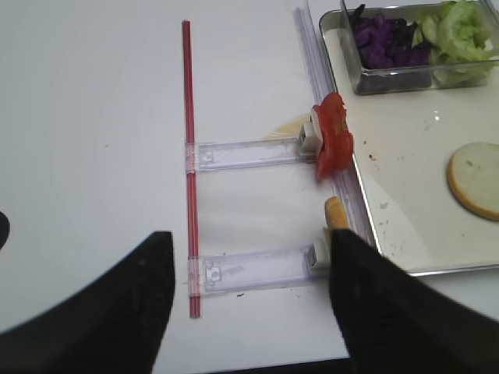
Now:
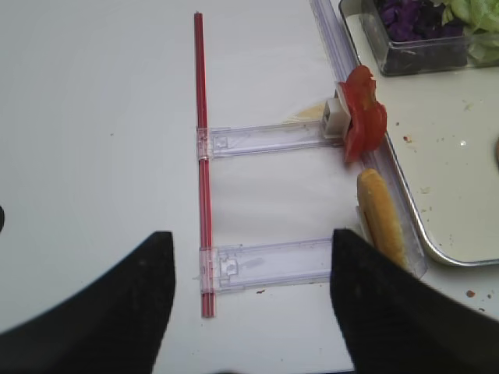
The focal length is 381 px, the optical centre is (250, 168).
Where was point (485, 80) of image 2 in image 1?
[446, 101]
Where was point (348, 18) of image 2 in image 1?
[326, 34]
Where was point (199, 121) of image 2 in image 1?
[187, 134]
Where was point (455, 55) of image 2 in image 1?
[421, 79]
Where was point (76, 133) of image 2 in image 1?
[71, 144]
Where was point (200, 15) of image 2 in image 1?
[188, 23]
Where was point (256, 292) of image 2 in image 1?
[237, 295]
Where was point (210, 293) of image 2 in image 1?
[197, 296]
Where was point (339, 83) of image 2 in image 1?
[314, 107]
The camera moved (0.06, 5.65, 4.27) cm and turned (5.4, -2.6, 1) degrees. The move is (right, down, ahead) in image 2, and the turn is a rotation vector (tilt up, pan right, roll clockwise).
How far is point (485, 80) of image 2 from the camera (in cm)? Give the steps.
Match in image 1: (446, 101)
Lens distortion: small
Corrected for the turn = (446, 101) rotated by (-5.4, 2.6, -1) degrees = (465, 133)
Parallax in y = 133 - 80 = 53 px
Pixels from centre = 133 - 168 = -35 px
Depth = (focal length · move down - pixels from centre · move ahead) / parallax = (381 · 5.65 - (-35) · 4.27) / 53 = (2152.65 - (-149.45)) / 53 = 2302.1 / 53 = 43.4 cm
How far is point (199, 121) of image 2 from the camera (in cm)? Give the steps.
Match in image 1: (187, 134)
Lens distortion: small
Corrected for the turn = (187, 134) rotated by (-5.4, 2.6, -1) degrees = (205, 171)
Parallax in y = 171 - 121 = 50 px
Pixels from centre = 171 - 168 = 3 px
Depth = (focal length · move down - pixels from centre · move ahead) / parallax = (381 · 5.65 - 3 · 4.27) / 50 = (2152.65 - 12.81) / 50 = 2139.84 / 50 = 42.8 cm
